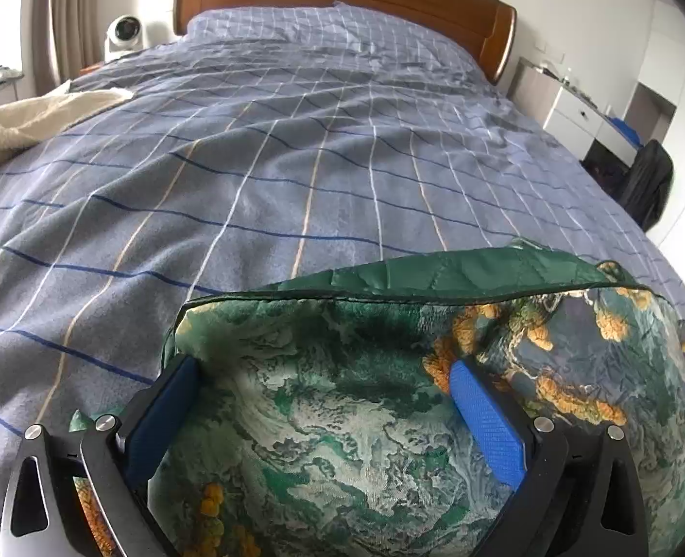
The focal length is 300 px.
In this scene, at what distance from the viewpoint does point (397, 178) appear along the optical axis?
10.21 inches

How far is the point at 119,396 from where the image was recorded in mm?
93

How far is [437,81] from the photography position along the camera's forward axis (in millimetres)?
798

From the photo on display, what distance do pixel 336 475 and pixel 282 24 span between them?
1.350 m

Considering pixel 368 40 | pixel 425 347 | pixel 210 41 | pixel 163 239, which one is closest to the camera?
pixel 425 347

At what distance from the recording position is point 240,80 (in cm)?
36.4

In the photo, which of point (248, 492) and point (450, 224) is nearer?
point (248, 492)

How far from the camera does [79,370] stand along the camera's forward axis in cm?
8.6

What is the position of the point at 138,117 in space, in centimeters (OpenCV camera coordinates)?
(-20.1, -16.2, 21.5)

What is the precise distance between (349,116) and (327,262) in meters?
0.234

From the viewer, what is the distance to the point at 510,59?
4.107 feet

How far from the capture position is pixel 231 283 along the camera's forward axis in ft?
0.478

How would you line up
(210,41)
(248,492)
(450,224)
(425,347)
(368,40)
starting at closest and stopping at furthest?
(248,492), (425,347), (450,224), (210,41), (368,40)

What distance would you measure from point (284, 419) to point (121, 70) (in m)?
0.707

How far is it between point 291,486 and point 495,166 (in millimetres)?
423

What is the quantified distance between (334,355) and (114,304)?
0.105 m

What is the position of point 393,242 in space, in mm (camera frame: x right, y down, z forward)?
(34, -24, 199)

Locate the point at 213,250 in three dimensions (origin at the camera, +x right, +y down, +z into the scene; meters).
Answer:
(-0.071, -0.015, 0.155)

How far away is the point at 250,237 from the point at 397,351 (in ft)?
0.353

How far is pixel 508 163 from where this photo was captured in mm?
383

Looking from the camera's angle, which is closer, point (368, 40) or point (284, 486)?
point (284, 486)

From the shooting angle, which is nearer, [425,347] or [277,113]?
[425,347]

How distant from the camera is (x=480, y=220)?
252 millimetres
